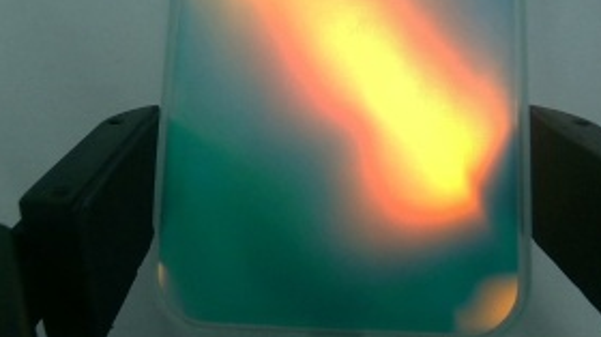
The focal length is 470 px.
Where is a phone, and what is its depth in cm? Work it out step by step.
Pixel: (342, 224)
Endpoints: (164, 97), (522, 97)
Span in the image = 522 - 164 = 358 px
True span ≈ 6.5 cm
Depth = focal length · true span / span in the image = 470 · 6.5 / 358 = 8.5 cm
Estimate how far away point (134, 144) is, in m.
0.077
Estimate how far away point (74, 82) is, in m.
0.125
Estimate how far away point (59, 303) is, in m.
0.065
